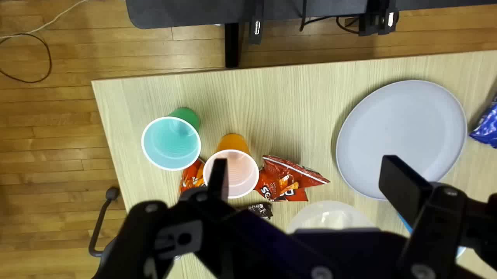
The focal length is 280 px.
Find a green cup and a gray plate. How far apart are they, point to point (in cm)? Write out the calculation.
Green cup: pixel (171, 141), depth: about 52.0 cm
Gray plate: pixel (404, 128), depth: about 57.7 cm
Gap across the image: about 45.7 cm
Depth gap = 57.7 - 52.0 = 5.7 cm
Total distance = sqrt(gap across the image^2 + depth gap^2) = sqrt(45.7^2 + 5.7^2) = 46.1 cm
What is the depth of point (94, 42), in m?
1.305
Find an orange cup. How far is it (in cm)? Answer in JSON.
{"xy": [242, 178], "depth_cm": 52.2}
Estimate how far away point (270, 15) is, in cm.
46.4
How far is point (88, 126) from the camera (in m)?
1.464
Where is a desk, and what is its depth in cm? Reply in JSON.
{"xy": [272, 96], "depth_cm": 55.0}
